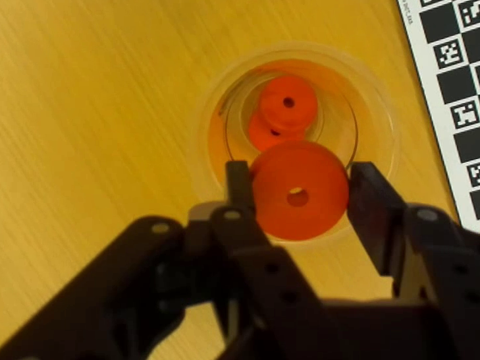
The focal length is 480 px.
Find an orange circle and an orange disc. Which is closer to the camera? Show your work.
Orange circle: at (286, 98), depth ≈ 29.9 cm
Orange disc: at (301, 185), depth ≈ 16.6 cm
Compare the depths: 16.6 < 29.9
Closer: orange disc
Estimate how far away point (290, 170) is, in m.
0.17
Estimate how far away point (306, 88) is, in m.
0.30
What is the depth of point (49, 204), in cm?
35.0
